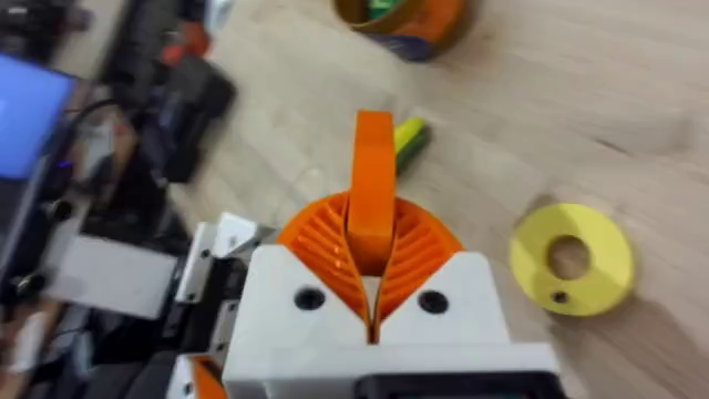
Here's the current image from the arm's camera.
I'd like the distance from the camera to the surface at (299, 227).
0.173 meters or so.
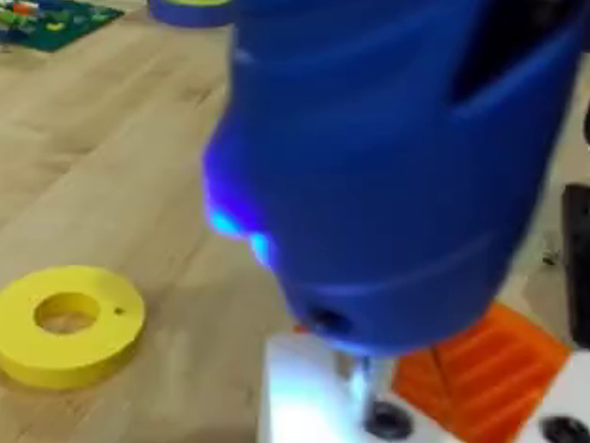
I'd like the distance from the camera to the surface at (150, 91).
0.686 meters or so.
